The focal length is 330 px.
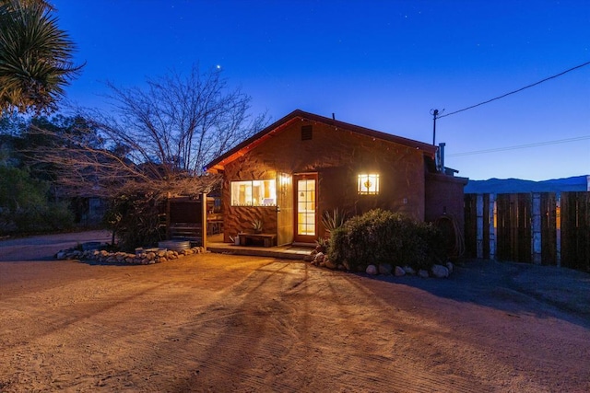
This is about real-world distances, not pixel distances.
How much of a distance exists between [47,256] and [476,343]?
464 inches

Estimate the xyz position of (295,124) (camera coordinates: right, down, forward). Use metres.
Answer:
(0.01, -2.22, 10.09)

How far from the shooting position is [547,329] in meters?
3.90

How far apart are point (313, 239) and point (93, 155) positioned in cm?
776

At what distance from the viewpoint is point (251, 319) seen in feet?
14.0

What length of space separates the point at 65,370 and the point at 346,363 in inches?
101

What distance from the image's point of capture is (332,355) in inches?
127

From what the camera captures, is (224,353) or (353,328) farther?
(353,328)

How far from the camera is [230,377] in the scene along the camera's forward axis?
111 inches

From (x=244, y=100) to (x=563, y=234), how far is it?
11.2 metres

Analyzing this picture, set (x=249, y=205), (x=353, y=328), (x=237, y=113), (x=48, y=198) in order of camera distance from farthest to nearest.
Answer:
(x=48, y=198), (x=237, y=113), (x=249, y=205), (x=353, y=328)

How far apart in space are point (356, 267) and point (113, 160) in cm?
895

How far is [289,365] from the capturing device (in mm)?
3023

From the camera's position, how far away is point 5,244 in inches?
518

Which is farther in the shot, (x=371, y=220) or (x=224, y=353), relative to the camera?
(x=371, y=220)

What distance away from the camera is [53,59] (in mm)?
4145

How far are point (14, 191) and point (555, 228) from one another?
20.9m

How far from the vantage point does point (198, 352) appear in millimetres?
3311

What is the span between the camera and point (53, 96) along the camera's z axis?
4.17m

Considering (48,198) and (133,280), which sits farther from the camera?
(48,198)

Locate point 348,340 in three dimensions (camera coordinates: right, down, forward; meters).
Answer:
(0.59, 1.59, 3.59)

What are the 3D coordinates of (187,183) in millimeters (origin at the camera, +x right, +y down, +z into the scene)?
(-3918, -471, 11922)

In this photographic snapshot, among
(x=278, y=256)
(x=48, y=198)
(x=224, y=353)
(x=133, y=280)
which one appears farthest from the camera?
(x=48, y=198)
